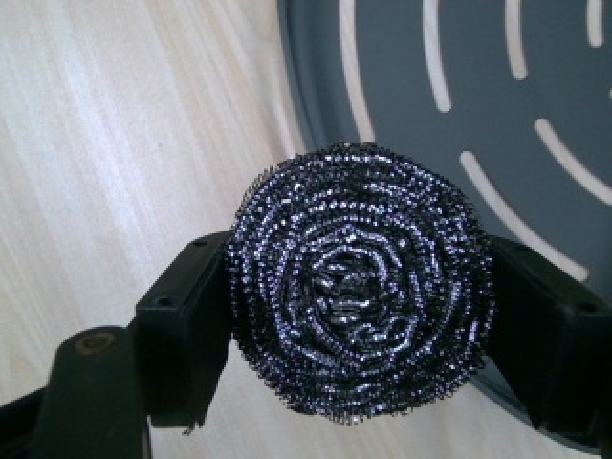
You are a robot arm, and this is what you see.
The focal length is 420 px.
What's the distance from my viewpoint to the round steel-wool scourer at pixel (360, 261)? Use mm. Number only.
80

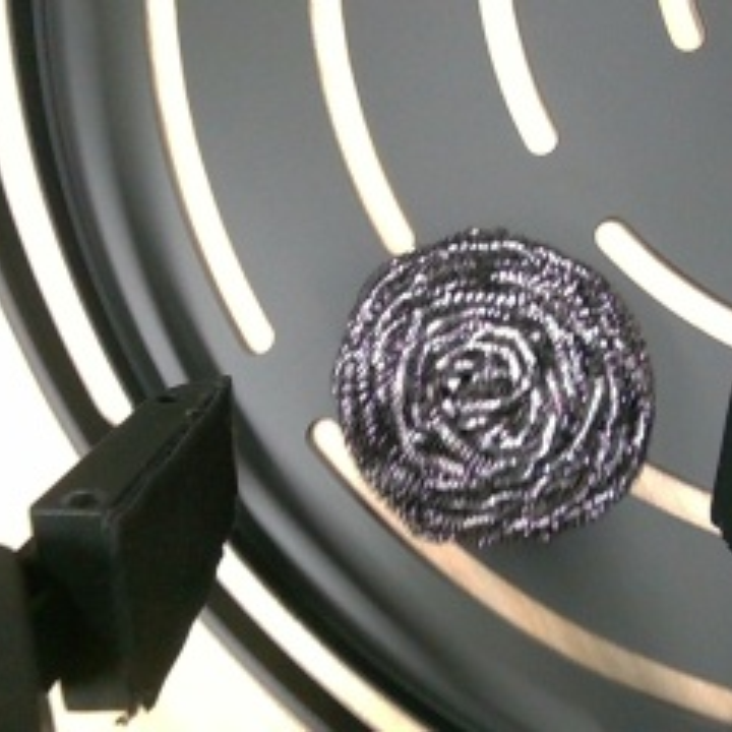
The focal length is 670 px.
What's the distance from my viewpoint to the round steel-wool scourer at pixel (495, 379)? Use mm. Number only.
116

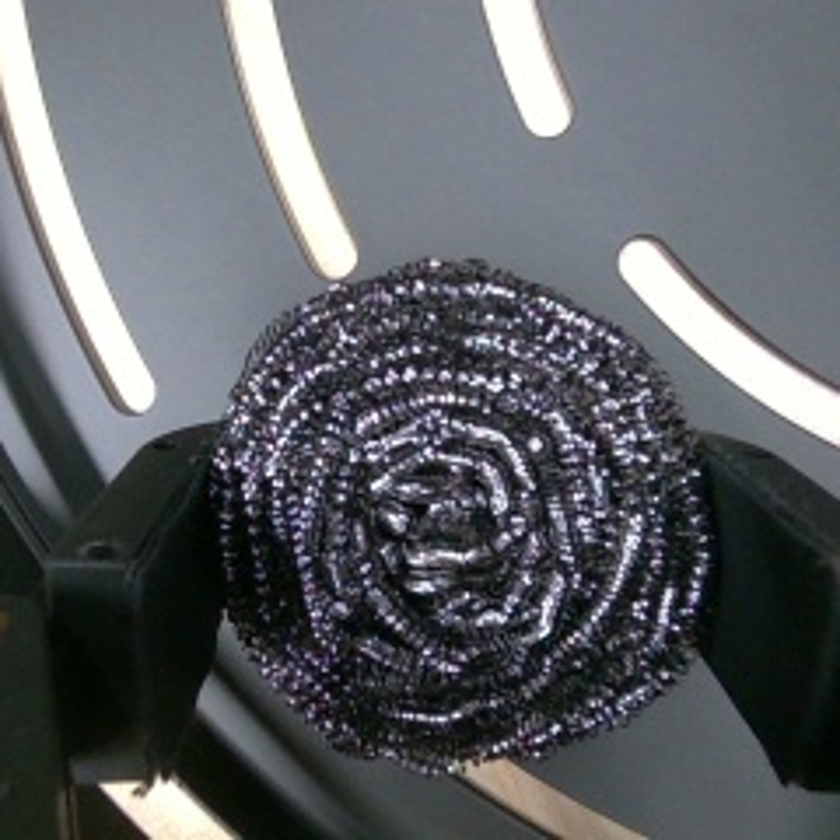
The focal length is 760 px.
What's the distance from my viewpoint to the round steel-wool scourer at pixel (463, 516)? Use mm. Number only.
80

